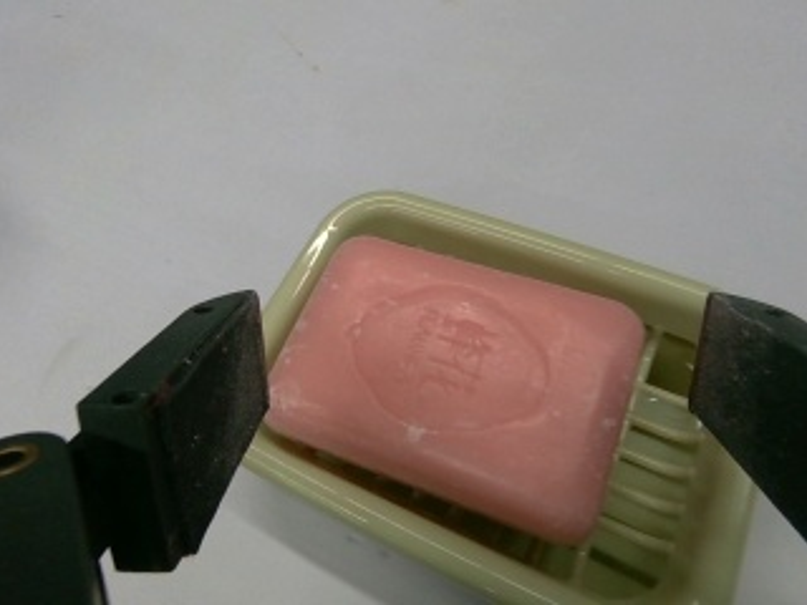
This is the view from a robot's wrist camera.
**Is the pink soap at (455, 379) too wide for fingers limited to a 1 in opening?
[A] No
[B] Yes**
B

**When the pink soap at (455, 379) is moved to the dish at (679, 502), does it go right or left in the photo?
[A] right
[B] left**
A

**With respect to the picture, does the pink soap at (455, 379) head down or up to reach the dish at (679, 502)?
[A] down
[B] up**
A

